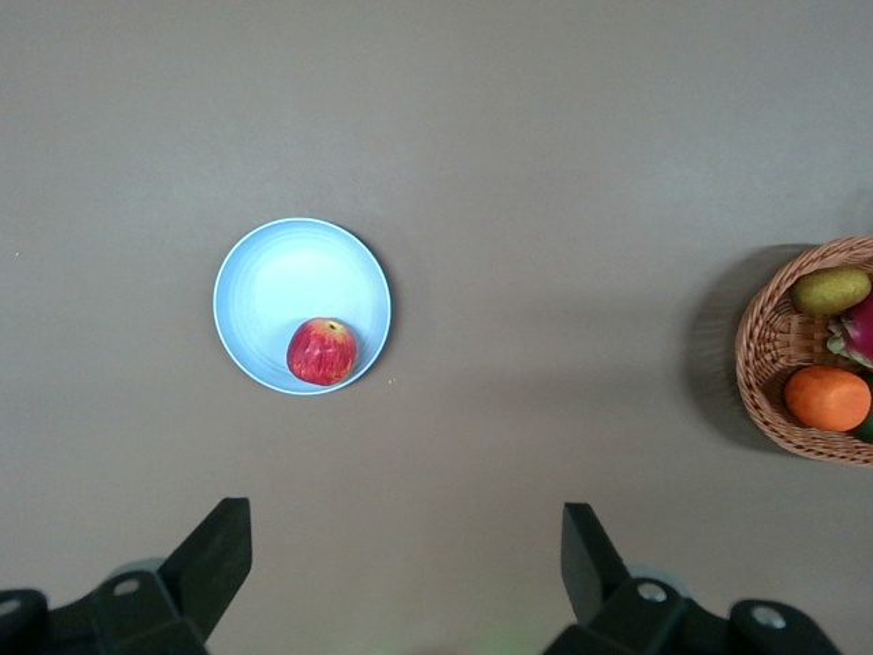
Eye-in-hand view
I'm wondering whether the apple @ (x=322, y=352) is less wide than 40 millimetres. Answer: no
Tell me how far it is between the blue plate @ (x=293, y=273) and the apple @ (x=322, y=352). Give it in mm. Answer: I get 108 millimetres.
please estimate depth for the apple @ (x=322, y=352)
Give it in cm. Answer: 55.5 centimetres.
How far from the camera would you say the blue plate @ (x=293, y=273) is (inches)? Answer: It's about 23.6 inches away.
